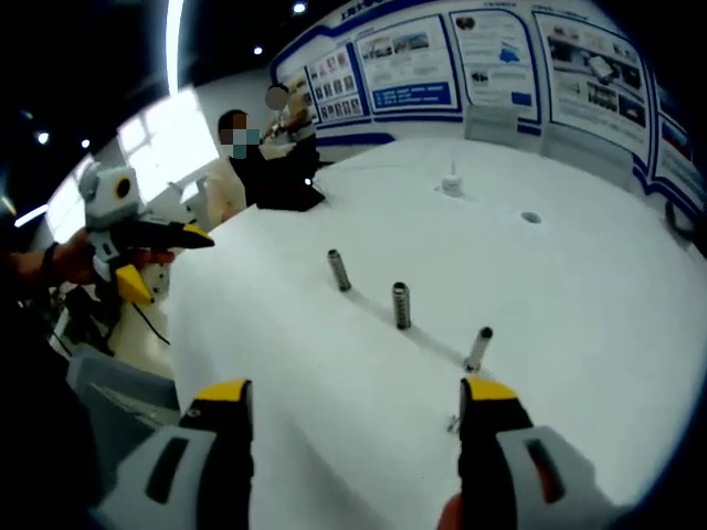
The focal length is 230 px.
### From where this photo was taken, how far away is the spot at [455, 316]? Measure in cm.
22.7 cm

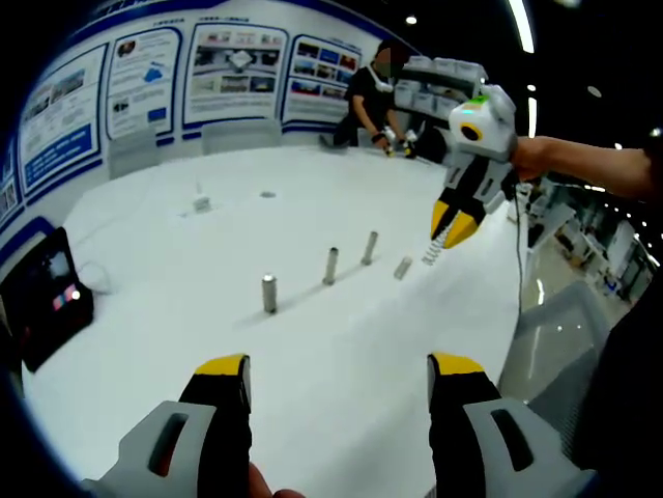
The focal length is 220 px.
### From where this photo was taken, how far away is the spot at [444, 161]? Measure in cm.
203.9 cm

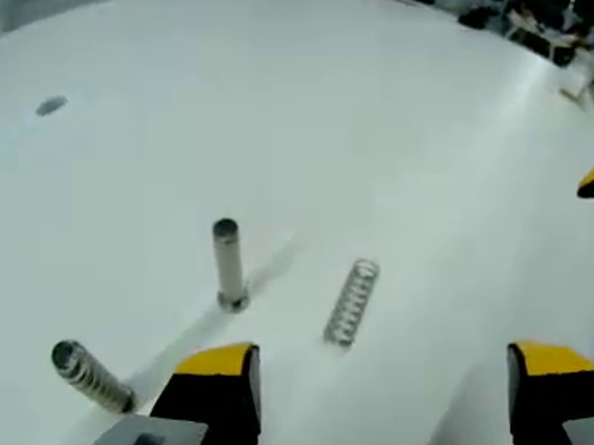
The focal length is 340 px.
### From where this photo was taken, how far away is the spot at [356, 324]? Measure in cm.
17.1 cm

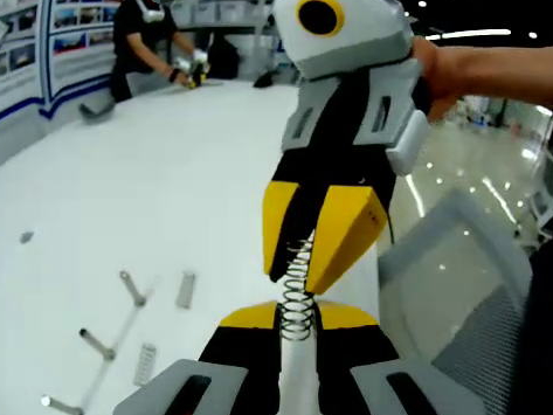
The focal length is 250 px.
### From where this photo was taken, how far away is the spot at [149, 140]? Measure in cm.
63.9 cm

